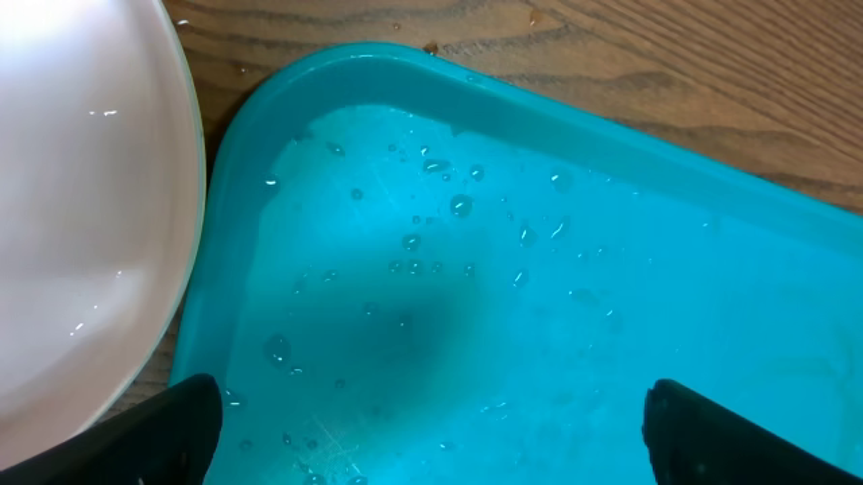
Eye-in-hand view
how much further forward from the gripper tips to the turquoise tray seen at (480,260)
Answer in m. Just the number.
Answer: 0.077
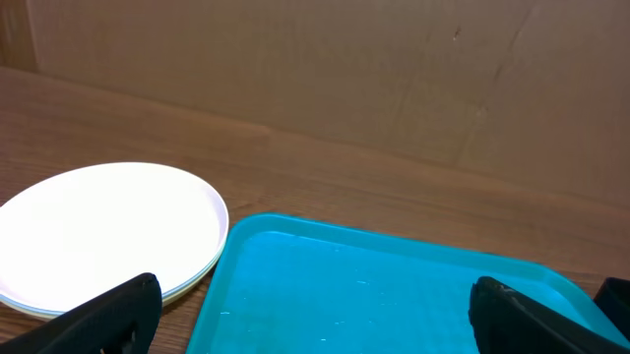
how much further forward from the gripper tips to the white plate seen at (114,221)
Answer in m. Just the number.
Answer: 0.187
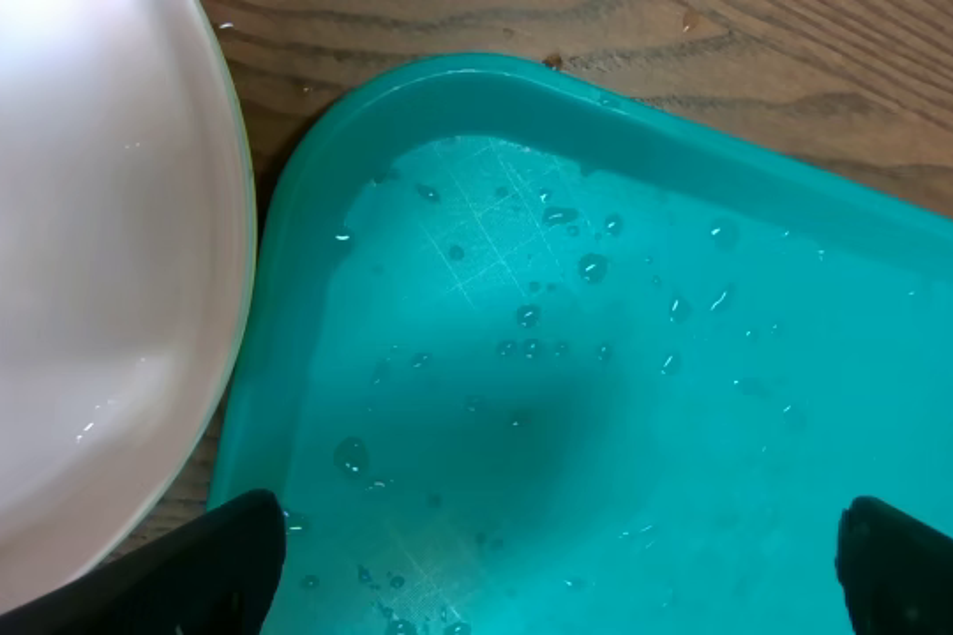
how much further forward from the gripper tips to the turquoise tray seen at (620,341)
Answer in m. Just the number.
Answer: 0.077
